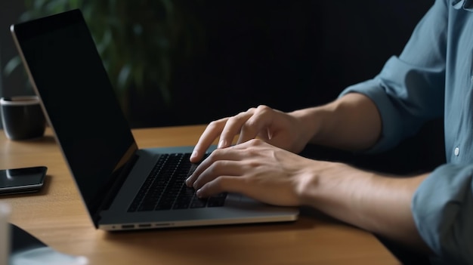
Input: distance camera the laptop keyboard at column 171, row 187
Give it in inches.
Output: 47.9 inches from the camera.
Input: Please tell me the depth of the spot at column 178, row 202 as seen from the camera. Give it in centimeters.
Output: Its depth is about 115.5 centimeters.
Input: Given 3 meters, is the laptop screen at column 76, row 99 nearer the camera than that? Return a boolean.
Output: true
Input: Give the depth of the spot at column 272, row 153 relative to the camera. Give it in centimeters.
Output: 122.6 centimeters from the camera.
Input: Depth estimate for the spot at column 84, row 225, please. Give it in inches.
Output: Depth: 45.4 inches.
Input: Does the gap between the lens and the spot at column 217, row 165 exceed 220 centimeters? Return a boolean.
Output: false
